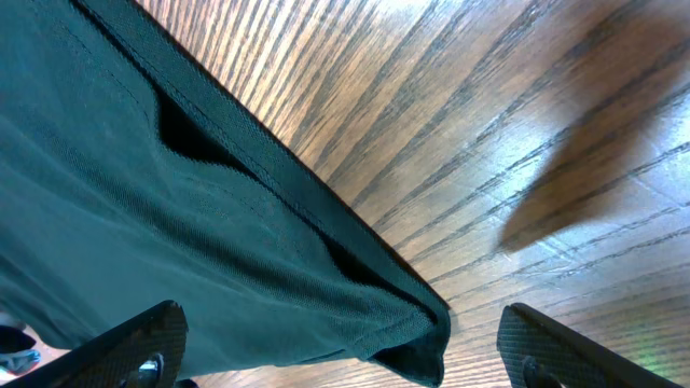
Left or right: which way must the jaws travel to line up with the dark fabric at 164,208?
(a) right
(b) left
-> b
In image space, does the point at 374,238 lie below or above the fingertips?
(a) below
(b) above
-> b
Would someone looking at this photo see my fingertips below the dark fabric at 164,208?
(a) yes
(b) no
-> a
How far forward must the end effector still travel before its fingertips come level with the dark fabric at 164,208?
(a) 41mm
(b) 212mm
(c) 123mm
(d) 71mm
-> d
